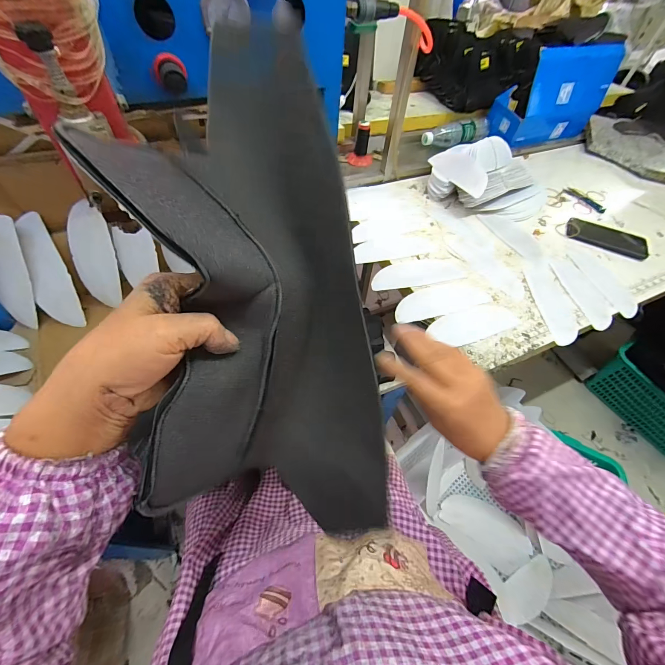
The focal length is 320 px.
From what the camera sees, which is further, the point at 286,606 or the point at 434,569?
the point at 434,569

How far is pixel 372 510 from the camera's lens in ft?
0.92

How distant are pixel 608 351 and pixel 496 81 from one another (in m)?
1.11

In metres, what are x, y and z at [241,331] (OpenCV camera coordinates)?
(-0.066, -0.001, 0.230)

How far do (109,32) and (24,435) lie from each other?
448mm

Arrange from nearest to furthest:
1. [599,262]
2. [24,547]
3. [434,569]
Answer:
1. [24,547]
2. [434,569]
3. [599,262]

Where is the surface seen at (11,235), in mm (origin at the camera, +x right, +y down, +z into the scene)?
(-513, -154, 506)

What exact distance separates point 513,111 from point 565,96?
0.16m

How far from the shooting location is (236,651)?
27.2 centimetres

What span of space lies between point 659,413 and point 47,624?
5.474 feet

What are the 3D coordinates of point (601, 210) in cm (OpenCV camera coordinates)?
(69.1, -31.3, 81.5)

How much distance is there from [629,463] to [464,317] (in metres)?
1.20

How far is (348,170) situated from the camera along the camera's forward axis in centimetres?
89.1

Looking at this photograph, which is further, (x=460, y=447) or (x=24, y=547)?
(x=460, y=447)

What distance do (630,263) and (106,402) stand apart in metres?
0.96

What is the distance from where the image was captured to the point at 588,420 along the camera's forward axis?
1.25 m

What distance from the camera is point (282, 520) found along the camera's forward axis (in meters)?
0.49

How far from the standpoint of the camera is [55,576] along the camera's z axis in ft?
0.63

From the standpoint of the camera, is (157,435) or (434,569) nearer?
(157,435)

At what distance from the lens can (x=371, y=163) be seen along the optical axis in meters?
0.89

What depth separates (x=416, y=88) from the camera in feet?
3.61

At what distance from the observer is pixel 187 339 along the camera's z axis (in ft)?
0.62

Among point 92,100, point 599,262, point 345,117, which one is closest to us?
point 92,100
